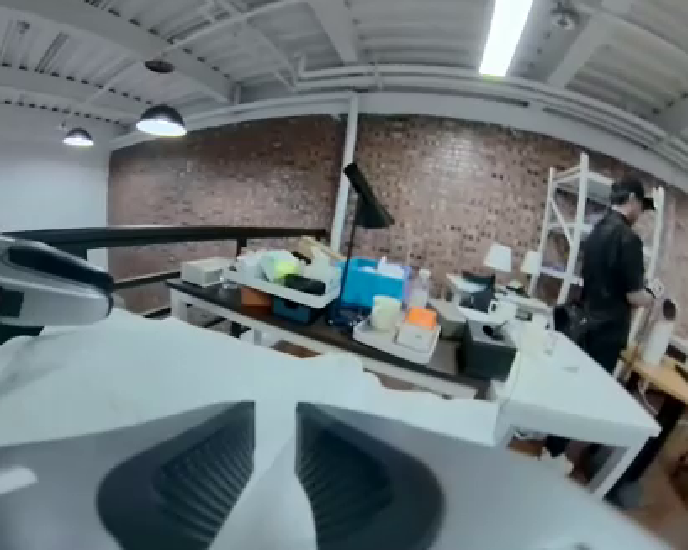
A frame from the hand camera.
the surface at (466,269) depth value: 2.6 meters
the surface at (142,126) depth value: 1.8 meters
the surface at (431,283) depth value: 2.8 meters
the surface at (455,249) depth value: 2.7 meters
the surface at (460,83) depth value: 2.1 meters
the surface at (214,214) depth value: 3.4 meters
lens-to-surface at (158,214) distance: 3.7 meters
